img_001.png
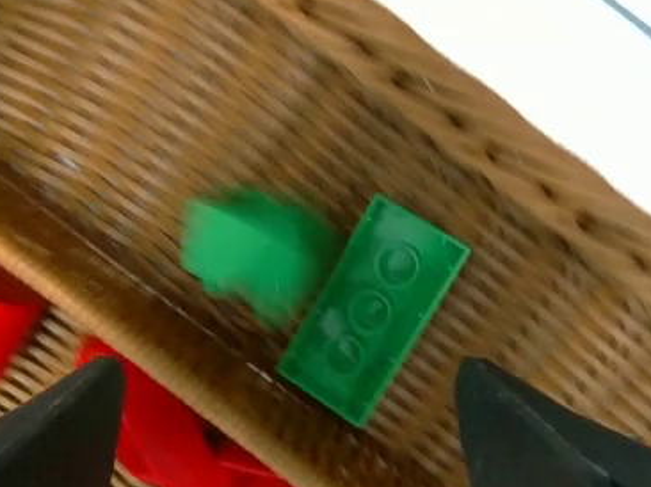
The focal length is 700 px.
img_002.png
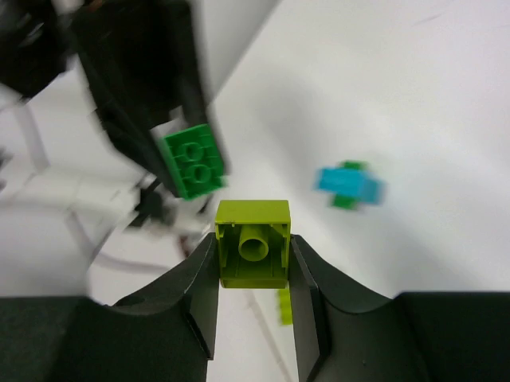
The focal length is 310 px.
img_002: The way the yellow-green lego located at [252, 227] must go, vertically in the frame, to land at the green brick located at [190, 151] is up.
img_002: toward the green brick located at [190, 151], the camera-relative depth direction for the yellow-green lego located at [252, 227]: farther
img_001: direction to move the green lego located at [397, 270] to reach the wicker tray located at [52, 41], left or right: left
